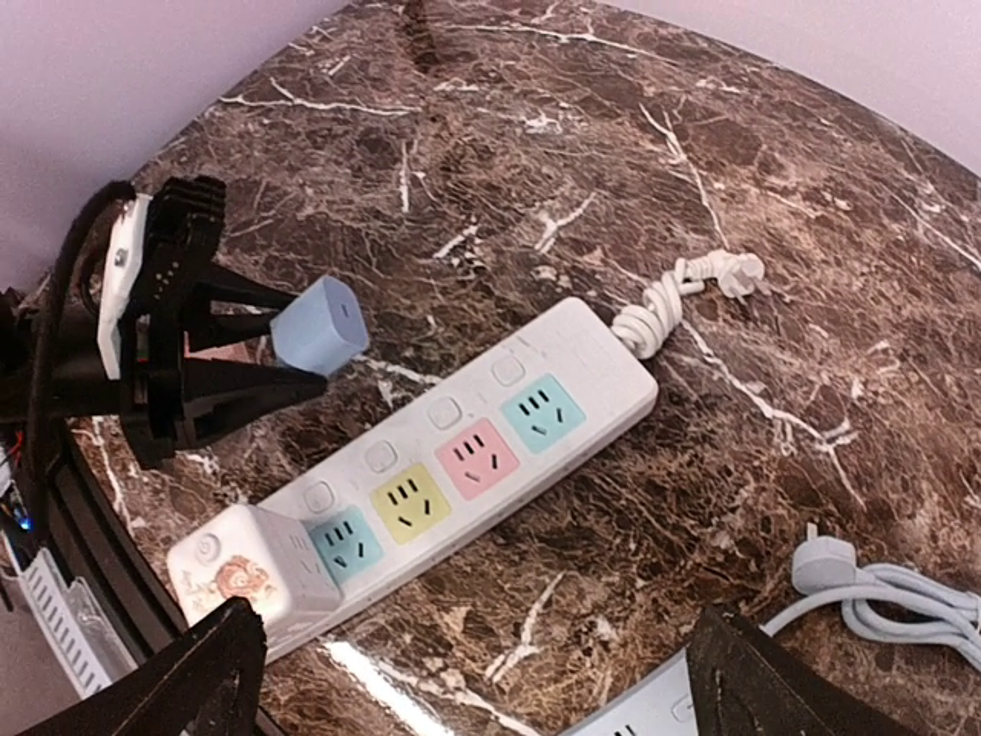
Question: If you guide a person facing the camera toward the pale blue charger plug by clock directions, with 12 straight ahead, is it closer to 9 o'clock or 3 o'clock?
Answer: 3 o'clock

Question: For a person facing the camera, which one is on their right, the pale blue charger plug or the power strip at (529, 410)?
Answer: The pale blue charger plug

